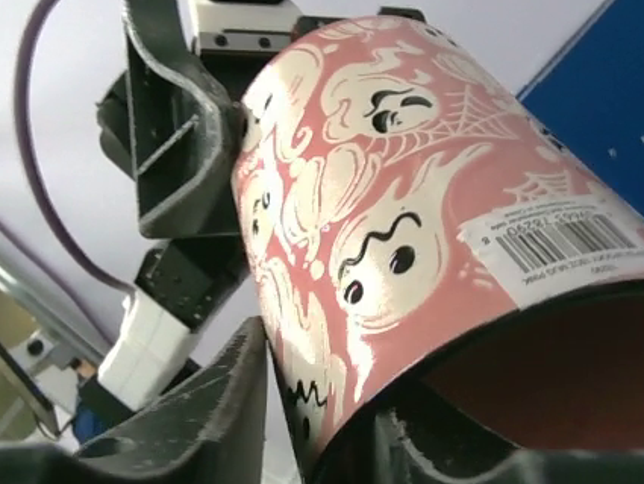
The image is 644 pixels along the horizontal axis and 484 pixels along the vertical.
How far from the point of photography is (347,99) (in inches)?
5.56

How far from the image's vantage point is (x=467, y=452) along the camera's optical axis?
70 mm

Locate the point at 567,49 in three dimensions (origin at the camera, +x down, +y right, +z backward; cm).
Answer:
(-20.8, 26.6, -63.8)

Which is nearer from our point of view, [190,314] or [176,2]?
[176,2]

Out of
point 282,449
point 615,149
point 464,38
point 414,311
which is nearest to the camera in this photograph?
point 414,311

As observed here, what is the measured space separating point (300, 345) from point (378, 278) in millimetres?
22

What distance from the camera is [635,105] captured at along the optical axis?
0.634m

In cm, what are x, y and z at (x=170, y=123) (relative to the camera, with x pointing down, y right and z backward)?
(-4.6, -5.9, -23.1)

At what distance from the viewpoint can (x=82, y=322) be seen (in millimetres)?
848

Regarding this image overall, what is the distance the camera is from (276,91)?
0.160m

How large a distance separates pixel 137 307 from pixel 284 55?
30.2 cm

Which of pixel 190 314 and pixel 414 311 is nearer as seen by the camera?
pixel 414 311

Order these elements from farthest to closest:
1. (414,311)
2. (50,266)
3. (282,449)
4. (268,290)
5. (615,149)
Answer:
(50,266) → (615,149) → (282,449) → (268,290) → (414,311)

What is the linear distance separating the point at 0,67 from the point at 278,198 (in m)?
0.885

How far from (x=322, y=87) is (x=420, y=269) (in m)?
0.065

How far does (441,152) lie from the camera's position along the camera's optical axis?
0.393 ft

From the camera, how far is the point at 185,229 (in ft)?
0.710

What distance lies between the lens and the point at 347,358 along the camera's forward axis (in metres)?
0.105

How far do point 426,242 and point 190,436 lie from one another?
0.053 m

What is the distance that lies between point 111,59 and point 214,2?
0.614 metres

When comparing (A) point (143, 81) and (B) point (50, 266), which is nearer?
(A) point (143, 81)

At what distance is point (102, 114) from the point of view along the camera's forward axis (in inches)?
12.59

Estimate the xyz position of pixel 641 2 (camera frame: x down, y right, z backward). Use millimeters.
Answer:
(-247, 330, -605)
